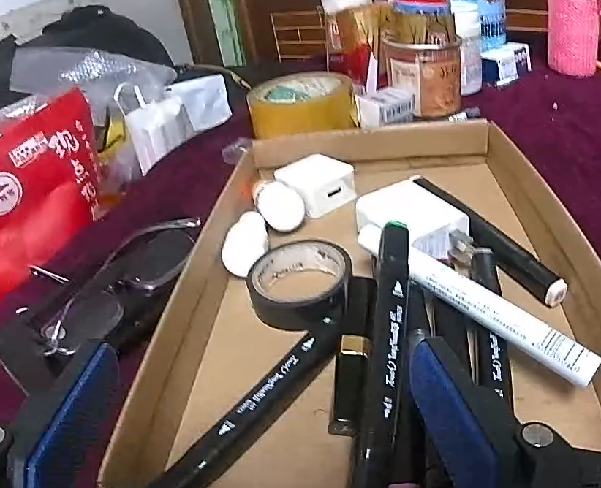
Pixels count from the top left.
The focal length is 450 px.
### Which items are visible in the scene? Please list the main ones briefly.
Markers, tape rolls, chargers, glasses, a cardboard tray, cans, bags

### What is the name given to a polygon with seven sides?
A heptagon

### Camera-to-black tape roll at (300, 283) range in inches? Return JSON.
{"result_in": 10.3}

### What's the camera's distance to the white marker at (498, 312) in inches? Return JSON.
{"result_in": 7.1}

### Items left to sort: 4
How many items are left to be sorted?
There are 4 items left to be sorted.

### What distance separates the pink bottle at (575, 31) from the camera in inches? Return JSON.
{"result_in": 18.7}

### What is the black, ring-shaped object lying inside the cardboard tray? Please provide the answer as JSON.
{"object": "roll of tape"}

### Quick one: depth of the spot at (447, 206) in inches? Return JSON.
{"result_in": 10.1}

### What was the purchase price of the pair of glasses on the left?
The price of the glasses cannot be determined from the photo.

